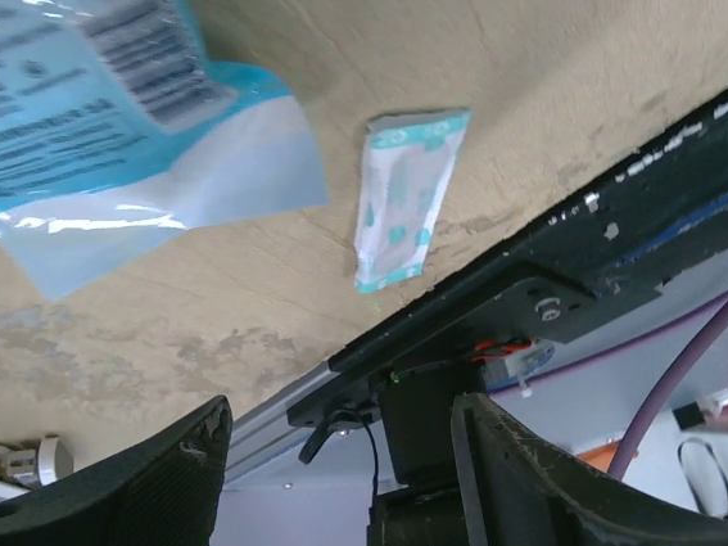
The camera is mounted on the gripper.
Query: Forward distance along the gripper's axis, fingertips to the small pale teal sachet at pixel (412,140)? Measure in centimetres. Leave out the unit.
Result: 6.7
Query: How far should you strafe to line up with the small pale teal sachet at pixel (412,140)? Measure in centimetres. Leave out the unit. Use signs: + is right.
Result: 1.7
